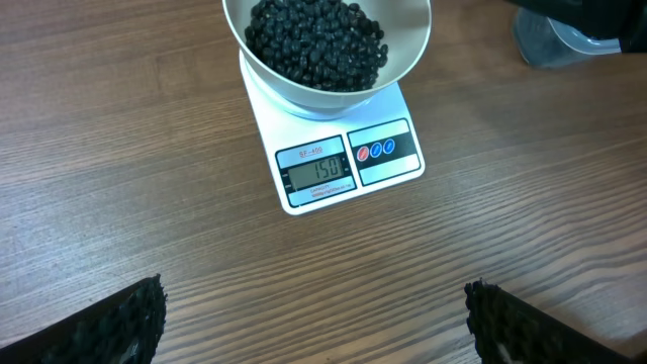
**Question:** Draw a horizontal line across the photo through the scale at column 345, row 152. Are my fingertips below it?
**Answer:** Yes.

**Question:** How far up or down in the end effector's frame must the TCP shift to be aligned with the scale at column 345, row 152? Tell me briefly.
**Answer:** It's 0.042 m down in the gripper's frame.

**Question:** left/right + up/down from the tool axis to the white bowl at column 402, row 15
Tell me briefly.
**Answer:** Just 0.072 m to the right and 0.078 m up.

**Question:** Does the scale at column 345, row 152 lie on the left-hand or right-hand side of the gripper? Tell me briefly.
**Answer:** The answer is right.

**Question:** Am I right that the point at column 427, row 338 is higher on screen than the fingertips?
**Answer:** No.

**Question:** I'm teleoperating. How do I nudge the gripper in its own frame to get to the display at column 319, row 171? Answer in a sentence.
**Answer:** Move 0.005 m to the left, 0.056 m down and 0.215 m forward.

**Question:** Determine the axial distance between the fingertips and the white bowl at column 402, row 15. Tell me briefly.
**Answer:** About 0.266 m, forward only.

